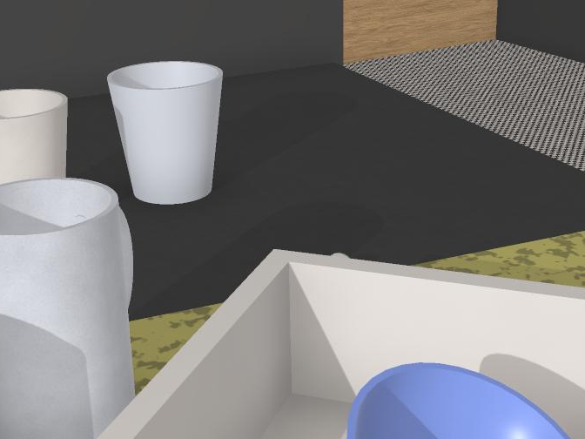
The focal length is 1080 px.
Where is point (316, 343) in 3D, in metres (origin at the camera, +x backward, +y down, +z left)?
(-0.527, 0.060, -0.012)

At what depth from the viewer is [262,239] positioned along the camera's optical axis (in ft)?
2.41

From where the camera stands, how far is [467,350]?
0.50 meters

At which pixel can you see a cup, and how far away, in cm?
(168, 127), 77.1 cm

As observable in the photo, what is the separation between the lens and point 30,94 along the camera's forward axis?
755 mm

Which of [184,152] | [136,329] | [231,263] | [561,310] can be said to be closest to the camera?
[561,310]

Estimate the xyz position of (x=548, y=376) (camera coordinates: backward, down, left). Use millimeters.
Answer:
(-490, 72, -116)

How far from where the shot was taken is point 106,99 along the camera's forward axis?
1.07m

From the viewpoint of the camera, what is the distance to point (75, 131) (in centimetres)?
97.8

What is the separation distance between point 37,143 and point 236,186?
17.9cm

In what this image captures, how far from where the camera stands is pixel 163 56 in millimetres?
1110

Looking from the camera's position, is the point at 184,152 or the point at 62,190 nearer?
the point at 62,190

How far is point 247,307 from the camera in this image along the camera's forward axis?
471mm

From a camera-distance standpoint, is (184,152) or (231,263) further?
(184,152)

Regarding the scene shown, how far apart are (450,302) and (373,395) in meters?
0.10

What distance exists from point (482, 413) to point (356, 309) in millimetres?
99

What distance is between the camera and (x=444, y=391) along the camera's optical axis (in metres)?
0.43

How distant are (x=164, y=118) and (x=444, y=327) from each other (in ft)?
1.10

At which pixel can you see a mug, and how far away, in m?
(48, 306), 0.469 m
